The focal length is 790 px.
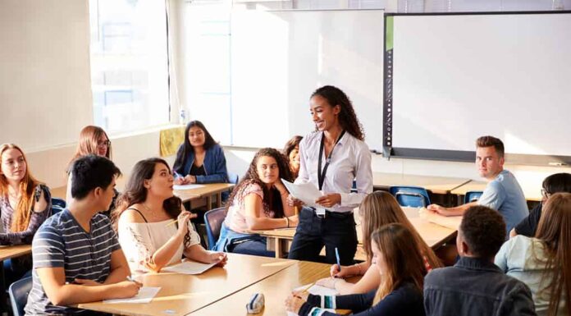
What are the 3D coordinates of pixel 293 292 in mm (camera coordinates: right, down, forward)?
(39, 677, 3980)

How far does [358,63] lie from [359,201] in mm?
3959

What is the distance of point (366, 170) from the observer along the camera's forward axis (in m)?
4.87

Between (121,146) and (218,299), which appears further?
(121,146)

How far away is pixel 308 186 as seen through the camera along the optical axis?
4.74m

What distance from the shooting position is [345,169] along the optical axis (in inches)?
192

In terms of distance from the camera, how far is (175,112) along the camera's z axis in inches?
379

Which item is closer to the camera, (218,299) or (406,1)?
(218,299)

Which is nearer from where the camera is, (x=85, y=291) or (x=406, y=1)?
(x=85, y=291)

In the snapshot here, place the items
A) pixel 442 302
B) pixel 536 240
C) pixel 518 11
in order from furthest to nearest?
pixel 518 11 > pixel 536 240 > pixel 442 302

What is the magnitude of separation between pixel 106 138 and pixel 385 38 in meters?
3.14

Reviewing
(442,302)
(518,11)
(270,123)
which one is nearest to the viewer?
(442,302)

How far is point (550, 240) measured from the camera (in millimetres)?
3639

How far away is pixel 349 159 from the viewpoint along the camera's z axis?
4.87 m

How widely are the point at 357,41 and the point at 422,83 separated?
0.83 metres

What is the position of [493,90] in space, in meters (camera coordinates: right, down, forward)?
(2.09, -0.68, 7.95)

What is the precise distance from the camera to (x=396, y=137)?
848 centimetres

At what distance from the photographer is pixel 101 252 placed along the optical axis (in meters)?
4.02

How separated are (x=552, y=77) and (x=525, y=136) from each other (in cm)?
64

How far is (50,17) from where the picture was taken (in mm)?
7438

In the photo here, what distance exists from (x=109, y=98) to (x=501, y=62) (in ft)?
13.6

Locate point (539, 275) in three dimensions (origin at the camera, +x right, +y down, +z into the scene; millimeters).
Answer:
(1173, 542, 3654)

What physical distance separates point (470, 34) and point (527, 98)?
2.79 ft
